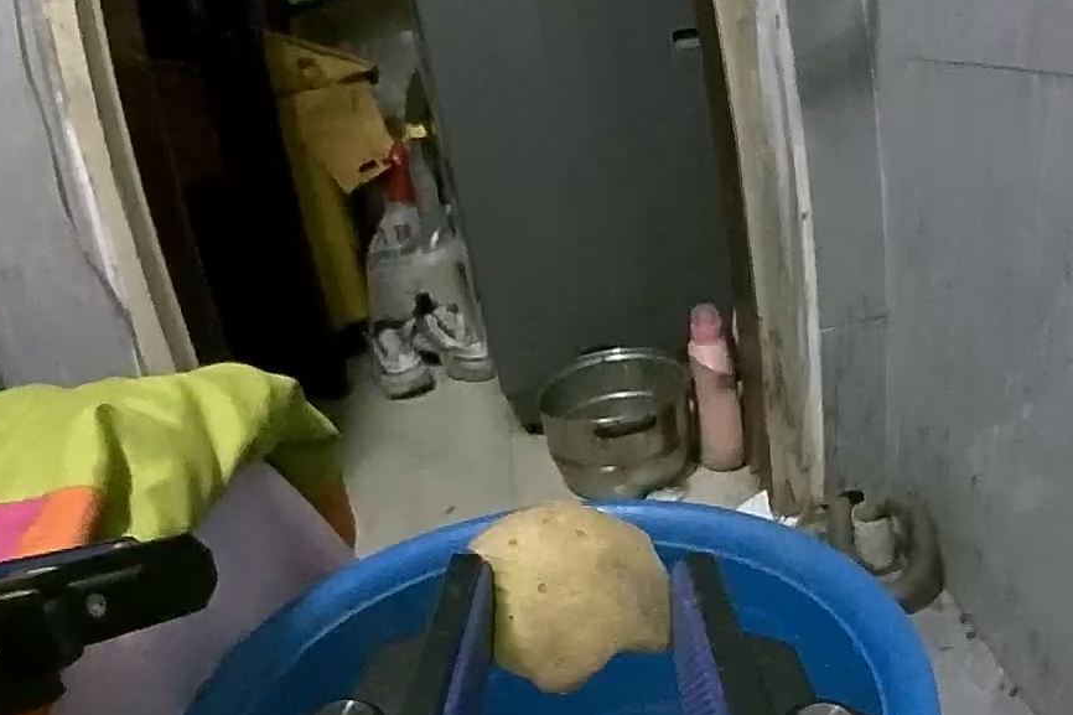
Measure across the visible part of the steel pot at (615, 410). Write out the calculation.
Physical size ≈ 20.4 cm
Opposite edges: (543, 427), (690, 418)
Apparent size = √((690 − 543)² + (427 − 418)²) = 147 px
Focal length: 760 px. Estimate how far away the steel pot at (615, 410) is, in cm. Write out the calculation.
Depth = focal length × physical size / apparent size = 760 × 20.4 / 147 = 105.5 cm
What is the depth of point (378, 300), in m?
1.661
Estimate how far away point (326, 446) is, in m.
0.385
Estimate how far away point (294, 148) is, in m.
1.507
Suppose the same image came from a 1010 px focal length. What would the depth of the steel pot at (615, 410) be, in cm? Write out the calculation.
Depth = focal length × physical size / apparent size = 1010 × 20.4 / 147 = 140.2 cm
